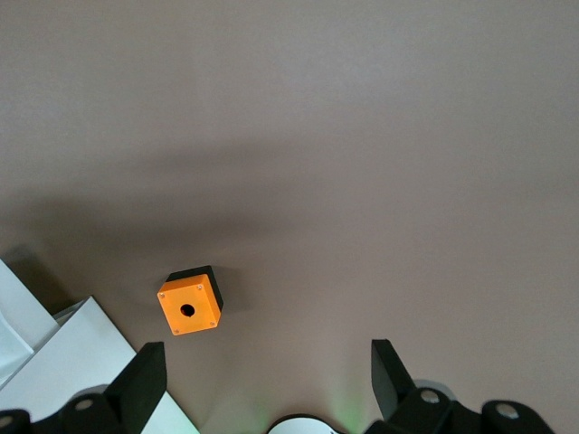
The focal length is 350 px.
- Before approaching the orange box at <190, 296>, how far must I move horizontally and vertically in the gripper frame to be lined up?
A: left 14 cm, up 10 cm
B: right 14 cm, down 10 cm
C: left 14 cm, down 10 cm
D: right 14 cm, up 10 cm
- C: left 14 cm, down 10 cm
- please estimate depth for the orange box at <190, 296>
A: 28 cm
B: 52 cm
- B: 52 cm
